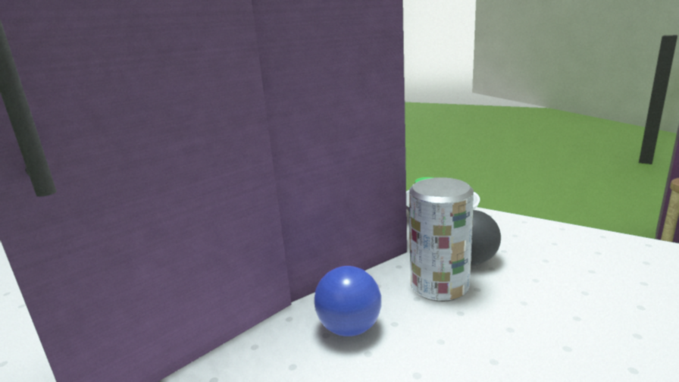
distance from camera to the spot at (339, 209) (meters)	0.48
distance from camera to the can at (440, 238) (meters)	0.43
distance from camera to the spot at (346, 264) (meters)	0.51
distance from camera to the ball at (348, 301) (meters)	0.39
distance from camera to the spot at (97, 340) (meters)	0.34
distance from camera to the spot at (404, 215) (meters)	0.55
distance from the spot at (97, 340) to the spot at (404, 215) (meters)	0.36
